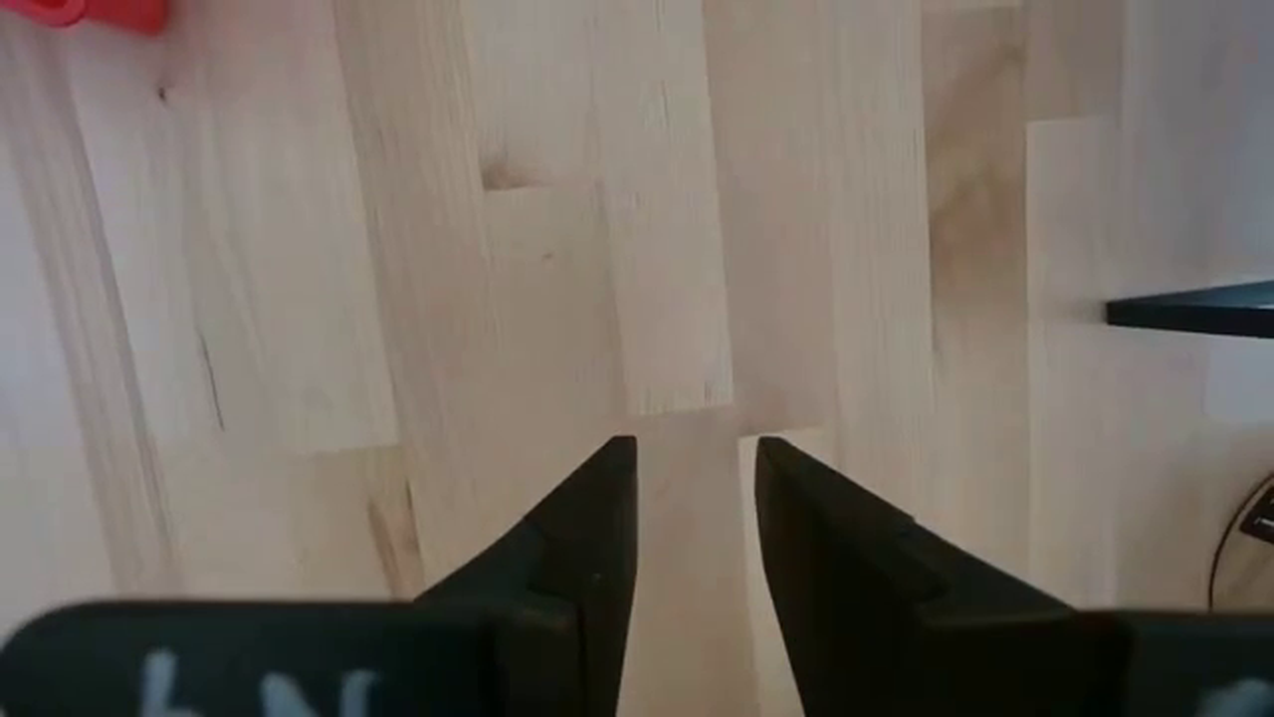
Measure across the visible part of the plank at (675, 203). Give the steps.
Real size ≈ 4.6 cm
Edge pixels: (606, 209), (717, 200)
Size in the image = √((717 - 606)² + (209 - 200)²) = 111 px
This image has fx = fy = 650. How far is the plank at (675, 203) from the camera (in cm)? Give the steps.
Distance = focal length · real size / size in the image = 650 · 4.6 / 111 = 26.9 cm
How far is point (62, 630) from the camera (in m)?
0.033
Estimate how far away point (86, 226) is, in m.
0.232
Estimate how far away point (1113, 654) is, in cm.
3.6
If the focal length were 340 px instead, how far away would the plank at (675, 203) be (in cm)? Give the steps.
Distance = focal length · real size / size in the image = 340 · 4.6 / 111 = 14.1 cm
